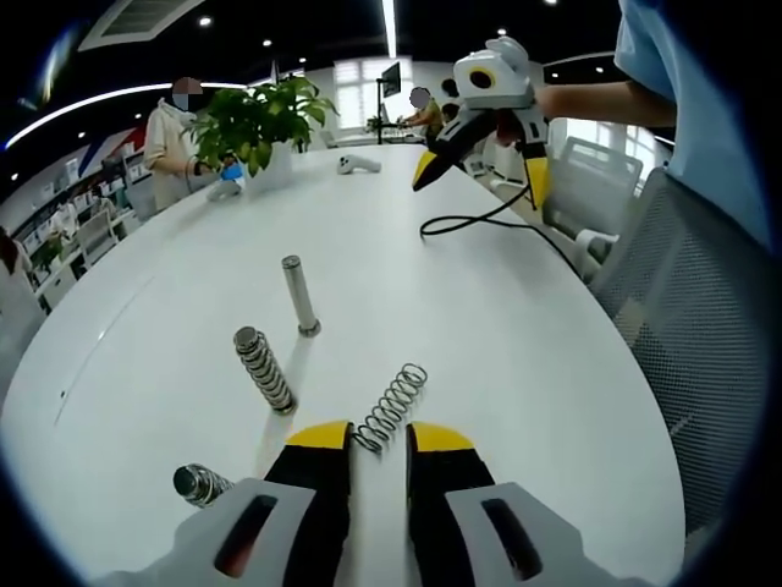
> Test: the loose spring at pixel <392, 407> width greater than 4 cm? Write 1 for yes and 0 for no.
0
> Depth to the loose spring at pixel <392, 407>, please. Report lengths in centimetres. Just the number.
13.3
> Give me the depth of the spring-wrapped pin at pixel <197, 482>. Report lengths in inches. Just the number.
1.9
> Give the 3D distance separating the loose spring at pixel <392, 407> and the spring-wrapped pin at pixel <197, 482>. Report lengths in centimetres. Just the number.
10.4
